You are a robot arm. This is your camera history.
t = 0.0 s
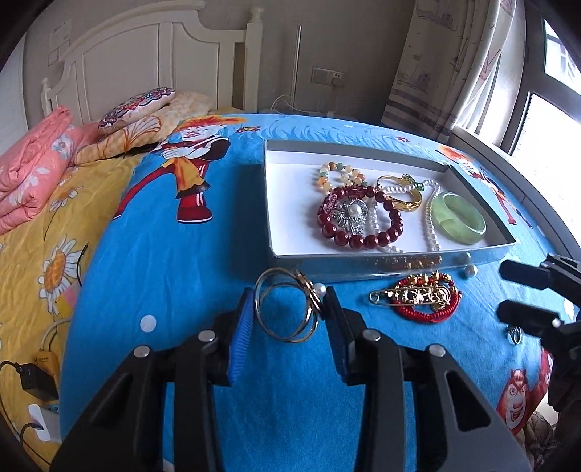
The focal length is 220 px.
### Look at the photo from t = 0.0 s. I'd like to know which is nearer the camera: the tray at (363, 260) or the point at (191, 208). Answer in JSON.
{"result": "tray at (363, 260)"}

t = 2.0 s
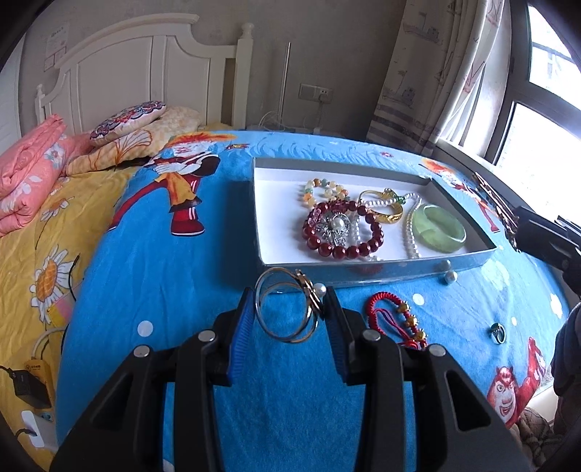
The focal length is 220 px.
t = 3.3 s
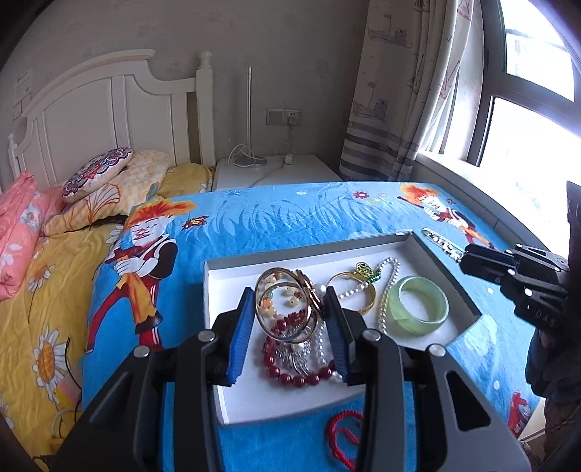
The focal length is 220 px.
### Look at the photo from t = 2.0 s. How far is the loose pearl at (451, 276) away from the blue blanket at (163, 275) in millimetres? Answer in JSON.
{"result_mm": 261}

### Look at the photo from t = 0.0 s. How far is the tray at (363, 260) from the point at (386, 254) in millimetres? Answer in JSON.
{"result_mm": 16}

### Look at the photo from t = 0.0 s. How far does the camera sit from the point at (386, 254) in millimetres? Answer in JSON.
{"result_mm": 133}

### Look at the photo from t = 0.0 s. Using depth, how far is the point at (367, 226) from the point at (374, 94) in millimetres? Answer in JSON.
{"result_mm": 1163}

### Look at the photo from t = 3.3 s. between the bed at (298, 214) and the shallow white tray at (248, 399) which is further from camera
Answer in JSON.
{"result": "bed"}

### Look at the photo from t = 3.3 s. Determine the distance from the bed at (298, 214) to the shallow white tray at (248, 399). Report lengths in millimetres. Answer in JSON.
{"result_mm": 290}

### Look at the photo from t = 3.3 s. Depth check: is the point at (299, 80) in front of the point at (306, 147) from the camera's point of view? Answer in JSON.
{"result": true}

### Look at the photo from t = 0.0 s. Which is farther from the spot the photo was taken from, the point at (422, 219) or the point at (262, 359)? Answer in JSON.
{"result": "point at (422, 219)"}

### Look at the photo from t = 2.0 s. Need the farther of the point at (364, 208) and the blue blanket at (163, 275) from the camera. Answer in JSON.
{"result": "point at (364, 208)"}

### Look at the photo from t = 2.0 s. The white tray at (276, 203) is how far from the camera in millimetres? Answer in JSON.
{"result_mm": 238}

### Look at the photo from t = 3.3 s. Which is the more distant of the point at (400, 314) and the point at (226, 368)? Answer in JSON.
{"result": "point at (400, 314)"}

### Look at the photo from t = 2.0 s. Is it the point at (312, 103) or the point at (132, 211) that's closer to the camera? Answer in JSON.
{"result": "point at (132, 211)"}

